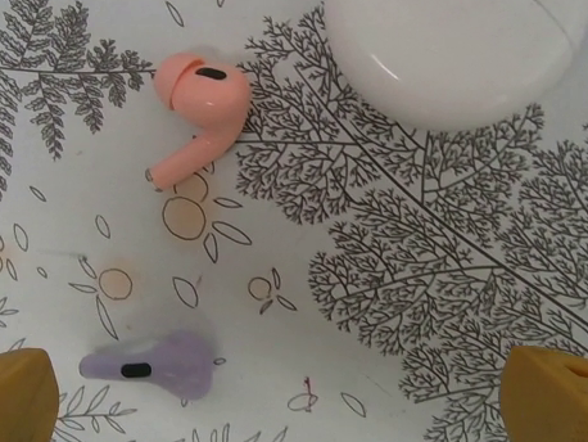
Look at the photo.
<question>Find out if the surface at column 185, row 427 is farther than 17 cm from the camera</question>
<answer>No.</answer>
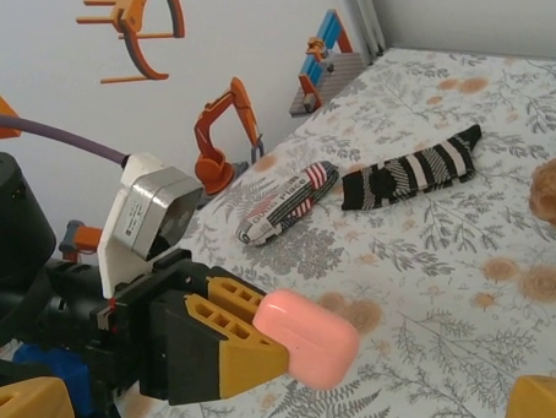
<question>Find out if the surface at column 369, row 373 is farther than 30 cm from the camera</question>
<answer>Yes.</answer>
